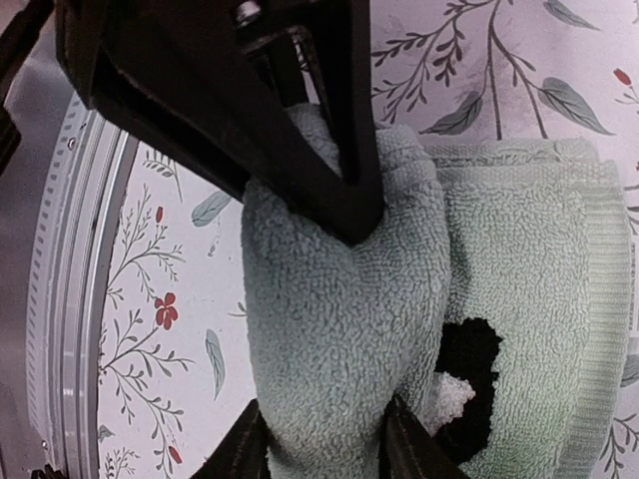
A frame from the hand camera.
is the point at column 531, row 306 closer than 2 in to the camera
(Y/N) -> N.
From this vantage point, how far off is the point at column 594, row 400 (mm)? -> 72 mm.
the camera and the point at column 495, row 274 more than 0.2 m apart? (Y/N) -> N.
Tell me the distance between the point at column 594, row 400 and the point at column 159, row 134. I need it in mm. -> 143 mm.
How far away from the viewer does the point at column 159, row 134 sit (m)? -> 0.072 m.
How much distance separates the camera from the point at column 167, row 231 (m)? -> 0.158 m.
